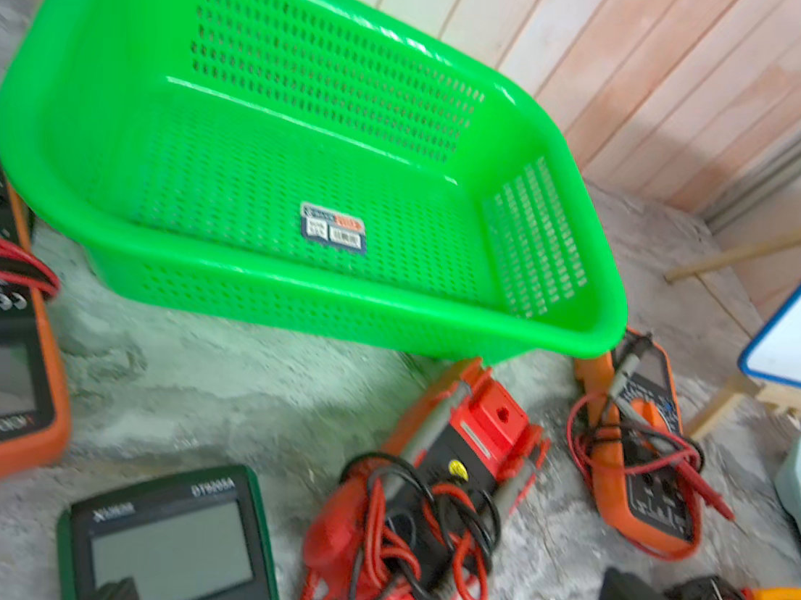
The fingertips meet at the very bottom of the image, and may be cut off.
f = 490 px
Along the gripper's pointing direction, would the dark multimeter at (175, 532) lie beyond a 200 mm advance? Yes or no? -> No.
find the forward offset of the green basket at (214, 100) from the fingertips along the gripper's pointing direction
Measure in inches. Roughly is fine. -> Close to 14 in.
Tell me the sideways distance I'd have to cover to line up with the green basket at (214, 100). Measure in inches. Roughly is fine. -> From here, 5 in left.
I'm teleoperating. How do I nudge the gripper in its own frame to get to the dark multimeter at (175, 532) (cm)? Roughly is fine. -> Go 9 cm left, 9 cm down and 9 cm forward.
